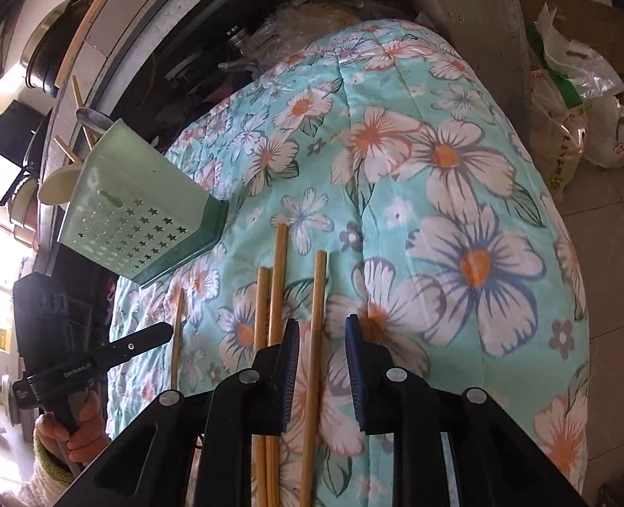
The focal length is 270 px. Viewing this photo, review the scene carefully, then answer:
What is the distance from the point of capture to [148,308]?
26.9cm

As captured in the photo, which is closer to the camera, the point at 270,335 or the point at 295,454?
the point at 295,454

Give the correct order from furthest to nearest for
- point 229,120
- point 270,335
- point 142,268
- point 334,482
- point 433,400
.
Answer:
point 229,120, point 142,268, point 270,335, point 334,482, point 433,400

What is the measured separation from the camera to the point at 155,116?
741 mm

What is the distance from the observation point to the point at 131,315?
0.996 ft

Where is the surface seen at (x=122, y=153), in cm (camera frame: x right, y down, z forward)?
(-15.0, -8.0, 16.0)

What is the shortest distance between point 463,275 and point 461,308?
0.014 m

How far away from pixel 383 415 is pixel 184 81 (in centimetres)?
88.6

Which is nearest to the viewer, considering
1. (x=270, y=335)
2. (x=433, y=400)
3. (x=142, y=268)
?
(x=433, y=400)

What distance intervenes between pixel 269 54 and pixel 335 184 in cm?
37.6

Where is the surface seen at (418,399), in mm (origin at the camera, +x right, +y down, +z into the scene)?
(29, 40, 60)

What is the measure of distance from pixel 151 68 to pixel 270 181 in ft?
2.552

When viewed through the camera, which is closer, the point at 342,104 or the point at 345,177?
the point at 345,177

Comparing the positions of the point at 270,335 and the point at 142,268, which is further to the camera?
the point at 142,268

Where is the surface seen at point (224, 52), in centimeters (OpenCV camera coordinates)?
(-26.9, -61.1, 60.6)

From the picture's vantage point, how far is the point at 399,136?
0.452 feet

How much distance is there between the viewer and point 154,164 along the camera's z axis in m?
0.189

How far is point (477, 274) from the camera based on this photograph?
9.6 cm

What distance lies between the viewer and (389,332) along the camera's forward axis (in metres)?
0.110

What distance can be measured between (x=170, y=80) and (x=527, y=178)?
35.16 inches

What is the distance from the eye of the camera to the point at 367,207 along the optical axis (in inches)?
5.43

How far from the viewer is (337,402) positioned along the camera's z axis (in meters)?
0.112

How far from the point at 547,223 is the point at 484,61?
0.345 m
